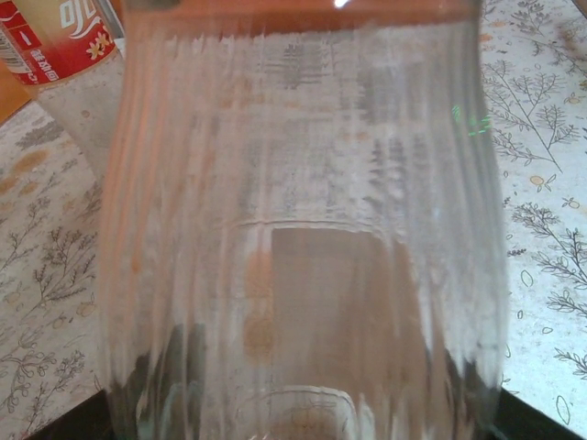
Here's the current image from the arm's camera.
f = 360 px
Prompt: What's the z-distance of point (83, 266) from the camera? Tell me briefly.
Response: The distance from the camera to point (83, 266) is 26.8 centimetres.

Prompt: What's the z-distance of point (73, 150) from the camera? Tell me briefly.
Response: In camera coordinates, point (73, 150) has a depth of 39.3 centimetres.

Prompt: Do you think point (49, 252) or point (473, 238) is closer to the camera? Answer in a sentence.
Response: When point (49, 252) and point (473, 238) are compared by distance to the camera, the closer is point (473, 238).

